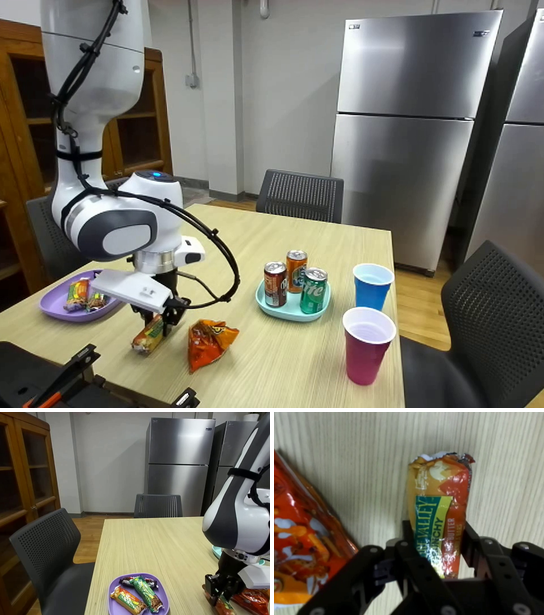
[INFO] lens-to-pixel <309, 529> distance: 12.9 cm
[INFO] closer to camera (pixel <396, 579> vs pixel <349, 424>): pixel <396, 579>
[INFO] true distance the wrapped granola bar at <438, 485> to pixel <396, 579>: 6.5 cm
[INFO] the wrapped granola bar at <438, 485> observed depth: 13.7 cm
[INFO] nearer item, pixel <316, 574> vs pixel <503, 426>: pixel <316, 574>
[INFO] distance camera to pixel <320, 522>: 13.9 cm
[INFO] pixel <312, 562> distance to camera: 12.7 cm
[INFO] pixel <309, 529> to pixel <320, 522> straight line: 1.1 cm
